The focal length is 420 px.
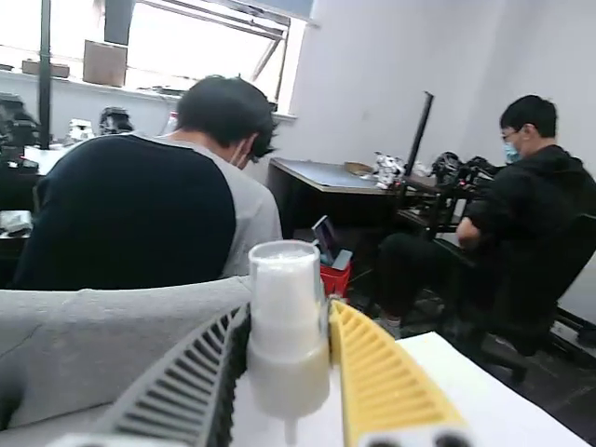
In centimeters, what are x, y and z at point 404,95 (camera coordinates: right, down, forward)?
(75.6, -92.5, 303.8)

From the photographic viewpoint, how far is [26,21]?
7.228 ft

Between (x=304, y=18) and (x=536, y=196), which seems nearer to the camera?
(x=536, y=196)

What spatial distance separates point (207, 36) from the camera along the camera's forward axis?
8.530 ft

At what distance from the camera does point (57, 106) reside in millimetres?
2358

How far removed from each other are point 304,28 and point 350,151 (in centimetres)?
87.0

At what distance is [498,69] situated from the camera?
2.77 m

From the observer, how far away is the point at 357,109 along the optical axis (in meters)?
2.95

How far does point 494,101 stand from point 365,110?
84.9 cm

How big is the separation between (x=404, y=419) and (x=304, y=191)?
96.89 inches

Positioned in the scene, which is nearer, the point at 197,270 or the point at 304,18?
the point at 197,270

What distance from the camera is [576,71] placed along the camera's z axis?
2.39 metres

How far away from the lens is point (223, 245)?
28.06 inches

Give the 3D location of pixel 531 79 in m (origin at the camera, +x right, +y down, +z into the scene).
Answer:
(1.432, -0.892, 2.610)

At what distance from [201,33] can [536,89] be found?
6.835 ft

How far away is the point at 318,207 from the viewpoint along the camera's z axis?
2.52 m

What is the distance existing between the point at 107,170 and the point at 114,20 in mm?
2178

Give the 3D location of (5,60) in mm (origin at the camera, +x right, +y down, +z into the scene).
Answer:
(-1563, -863, 2219)

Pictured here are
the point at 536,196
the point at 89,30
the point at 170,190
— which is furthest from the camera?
the point at 89,30

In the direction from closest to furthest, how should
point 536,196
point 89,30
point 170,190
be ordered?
point 170,190 → point 536,196 → point 89,30

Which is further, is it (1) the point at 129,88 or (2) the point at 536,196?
(1) the point at 129,88

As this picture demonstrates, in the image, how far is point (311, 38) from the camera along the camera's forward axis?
2.70m

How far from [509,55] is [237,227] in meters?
2.69
